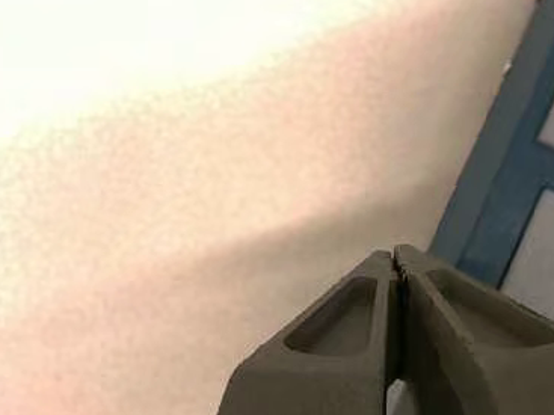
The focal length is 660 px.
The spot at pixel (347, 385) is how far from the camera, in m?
0.081 meters.

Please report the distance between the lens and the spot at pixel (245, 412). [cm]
7.7 centimeters.

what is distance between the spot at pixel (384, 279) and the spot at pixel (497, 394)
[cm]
4.3 centimeters.

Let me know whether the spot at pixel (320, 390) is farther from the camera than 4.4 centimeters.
Yep.

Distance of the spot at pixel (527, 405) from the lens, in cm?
7.4 centimeters.

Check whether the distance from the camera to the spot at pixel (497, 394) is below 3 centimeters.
Nope.

